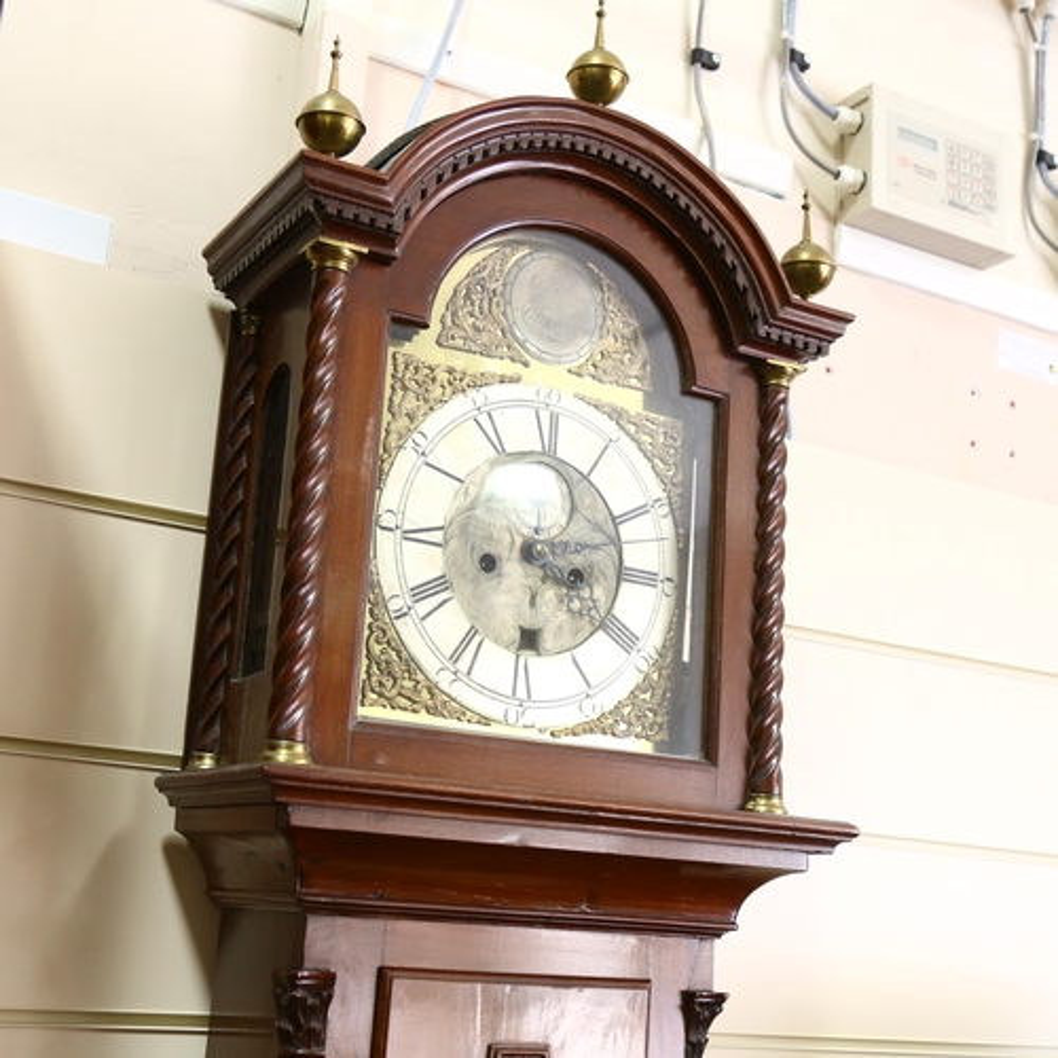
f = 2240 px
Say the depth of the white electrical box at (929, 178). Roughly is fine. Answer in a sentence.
The distance between the lens and the white electrical box at (929, 178) is 249 centimeters.

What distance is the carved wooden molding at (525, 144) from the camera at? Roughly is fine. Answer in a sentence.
Along the camera's viewing axis, the carved wooden molding at (525, 144) is 186 centimeters out.

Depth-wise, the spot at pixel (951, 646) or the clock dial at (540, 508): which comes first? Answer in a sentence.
For the spot at pixel (951, 646) versus the clock dial at (540, 508), closer to the camera is the clock dial at (540, 508).

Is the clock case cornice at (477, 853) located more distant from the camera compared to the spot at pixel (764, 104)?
No

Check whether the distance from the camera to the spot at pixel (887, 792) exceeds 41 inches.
Yes

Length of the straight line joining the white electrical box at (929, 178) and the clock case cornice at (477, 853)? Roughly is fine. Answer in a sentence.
The white electrical box at (929, 178) and the clock case cornice at (477, 853) sit about 111 centimeters from each other.

